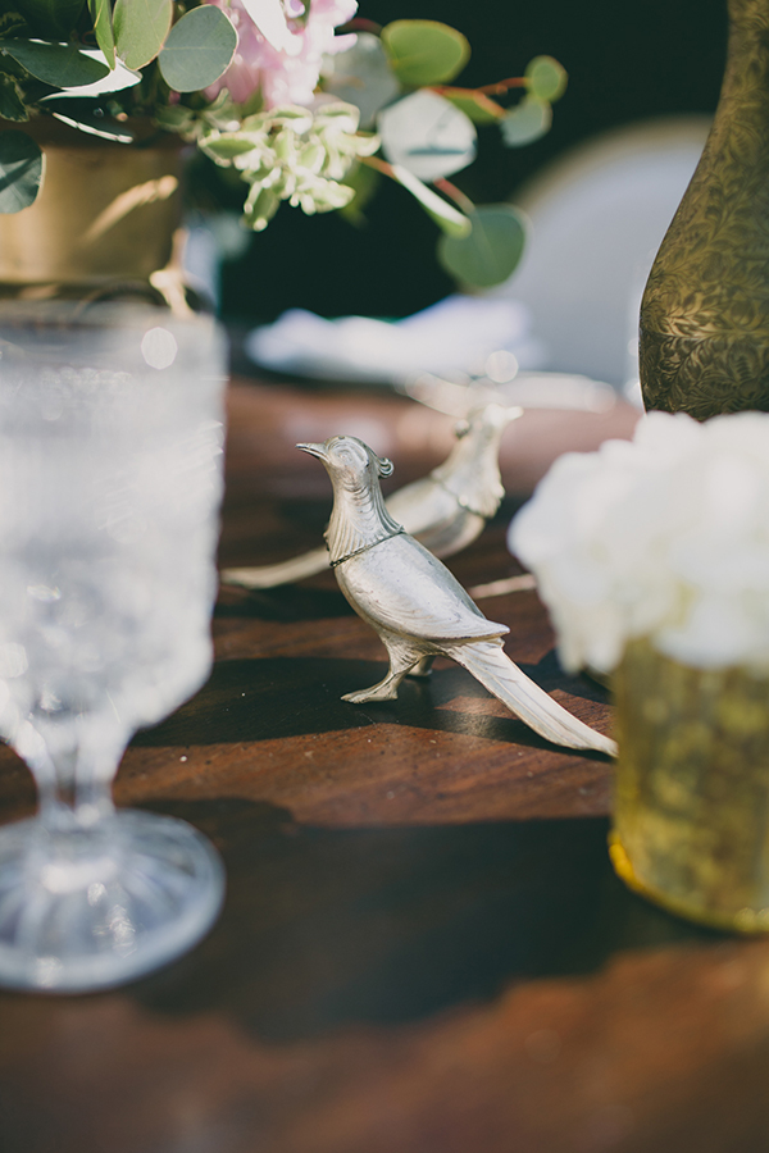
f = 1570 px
For the blurred white napkin versus the silver bird figurine at (421, 598), closer to the camera is the silver bird figurine.
Lengthwise, the silver bird figurine at (421, 598) comes in at around 0.131 metres.
The depth of the goblet stem is 0.405 metres.
The direct distance between the goblet stem at (77, 783) and the silver bird figurine at (421, 598) works out to 0.117 metres.
